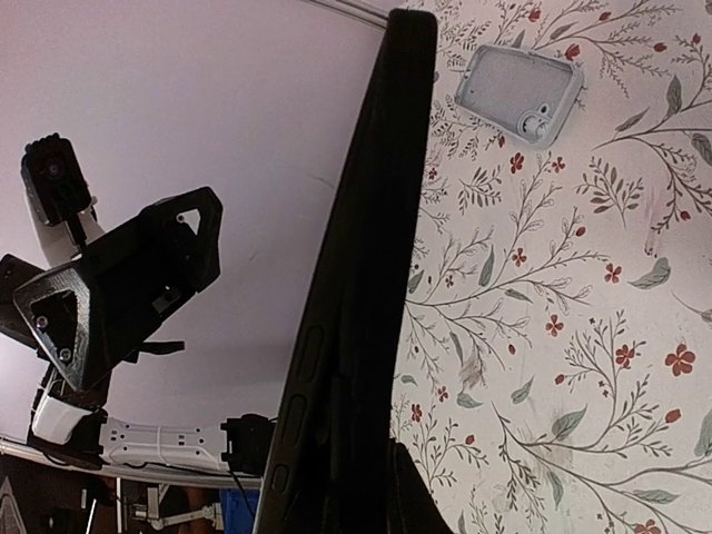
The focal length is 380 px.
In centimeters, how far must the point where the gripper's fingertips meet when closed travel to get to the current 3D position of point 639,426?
16.8

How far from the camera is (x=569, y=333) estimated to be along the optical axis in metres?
0.216

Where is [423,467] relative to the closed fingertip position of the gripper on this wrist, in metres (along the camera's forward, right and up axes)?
(0.228, 0.061, -0.139)

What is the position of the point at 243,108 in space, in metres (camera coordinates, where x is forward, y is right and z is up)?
(0.618, -0.205, 0.281)

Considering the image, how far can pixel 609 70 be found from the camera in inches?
7.88

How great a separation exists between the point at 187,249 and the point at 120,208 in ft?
1.564

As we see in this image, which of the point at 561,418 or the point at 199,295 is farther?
the point at 199,295

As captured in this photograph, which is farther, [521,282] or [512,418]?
[521,282]

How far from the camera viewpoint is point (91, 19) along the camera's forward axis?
0.469 metres

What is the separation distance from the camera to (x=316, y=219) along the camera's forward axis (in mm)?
709

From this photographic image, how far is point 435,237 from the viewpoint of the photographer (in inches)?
14.92

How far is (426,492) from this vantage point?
0.065m

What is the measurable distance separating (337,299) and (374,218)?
17mm

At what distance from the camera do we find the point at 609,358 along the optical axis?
184 mm

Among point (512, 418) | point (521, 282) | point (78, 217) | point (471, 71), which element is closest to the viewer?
point (78, 217)

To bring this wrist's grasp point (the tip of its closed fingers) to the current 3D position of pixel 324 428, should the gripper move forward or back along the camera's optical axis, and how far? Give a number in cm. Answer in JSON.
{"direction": "back", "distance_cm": 2.0}

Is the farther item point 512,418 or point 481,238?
point 481,238

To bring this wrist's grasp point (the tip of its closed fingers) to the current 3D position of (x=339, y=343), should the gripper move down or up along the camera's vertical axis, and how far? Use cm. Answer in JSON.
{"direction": "up", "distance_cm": 3.7}

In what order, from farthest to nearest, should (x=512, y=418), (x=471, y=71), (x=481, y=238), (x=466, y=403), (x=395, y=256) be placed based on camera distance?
(x=471, y=71), (x=481, y=238), (x=466, y=403), (x=512, y=418), (x=395, y=256)

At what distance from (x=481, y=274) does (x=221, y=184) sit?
0.497m

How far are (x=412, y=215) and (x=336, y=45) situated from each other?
0.720 meters

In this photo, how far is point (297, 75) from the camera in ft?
2.100

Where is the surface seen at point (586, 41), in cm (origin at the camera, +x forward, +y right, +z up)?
(21.7, 17.4, 17.0)

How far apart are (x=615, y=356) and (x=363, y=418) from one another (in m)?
0.187

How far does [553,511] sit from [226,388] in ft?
2.147

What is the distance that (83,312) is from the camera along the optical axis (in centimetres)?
13.1

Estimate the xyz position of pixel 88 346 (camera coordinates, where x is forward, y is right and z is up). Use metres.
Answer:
(0.141, -0.123, -0.037)
